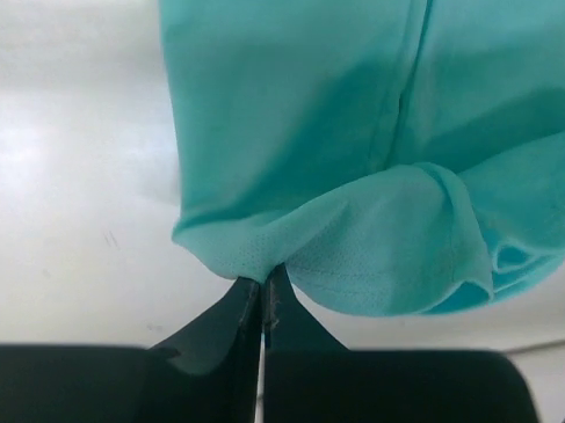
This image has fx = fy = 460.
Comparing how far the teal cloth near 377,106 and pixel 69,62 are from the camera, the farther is the teal cloth near 377,106.
